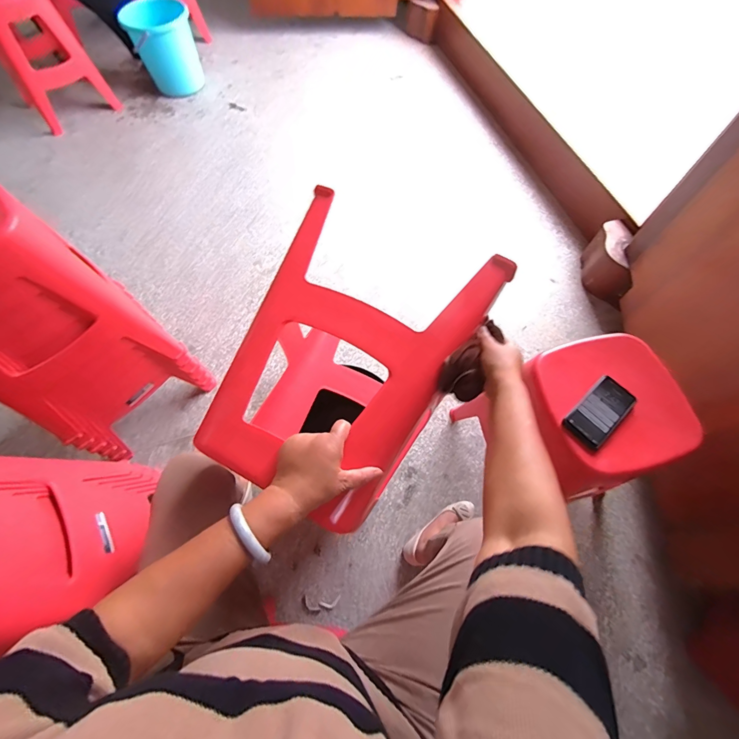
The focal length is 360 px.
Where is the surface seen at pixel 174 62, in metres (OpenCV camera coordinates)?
(-1.002, -1.577, 1.856)

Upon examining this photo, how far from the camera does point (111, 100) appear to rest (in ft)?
6.14

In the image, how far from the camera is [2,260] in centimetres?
62.0

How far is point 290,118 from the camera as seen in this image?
6.185 ft

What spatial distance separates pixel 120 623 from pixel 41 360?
669mm

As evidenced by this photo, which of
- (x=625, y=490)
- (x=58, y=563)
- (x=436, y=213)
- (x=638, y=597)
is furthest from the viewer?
(x=436, y=213)

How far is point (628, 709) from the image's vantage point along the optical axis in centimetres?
82.3

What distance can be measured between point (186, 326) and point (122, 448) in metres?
0.48

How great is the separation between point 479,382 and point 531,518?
0.24 metres

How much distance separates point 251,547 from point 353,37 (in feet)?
9.40

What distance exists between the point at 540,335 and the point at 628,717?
3.481 feet

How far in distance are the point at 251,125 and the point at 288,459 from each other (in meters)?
2.00

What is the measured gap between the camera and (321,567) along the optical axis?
38.59 inches

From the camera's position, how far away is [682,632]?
885 mm

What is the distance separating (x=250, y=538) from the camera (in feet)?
1.29

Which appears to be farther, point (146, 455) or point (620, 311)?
point (620, 311)

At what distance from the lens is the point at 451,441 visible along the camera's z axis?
1.16 metres

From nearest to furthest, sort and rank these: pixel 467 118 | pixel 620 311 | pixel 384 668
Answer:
pixel 384 668 < pixel 620 311 < pixel 467 118

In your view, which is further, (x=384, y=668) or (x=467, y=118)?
(x=467, y=118)

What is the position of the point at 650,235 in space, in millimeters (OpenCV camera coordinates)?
(936, -445, 1203)

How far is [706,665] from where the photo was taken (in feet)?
2.83

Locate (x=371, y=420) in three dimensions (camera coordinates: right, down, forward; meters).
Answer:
(0.002, 0.073, 0.512)
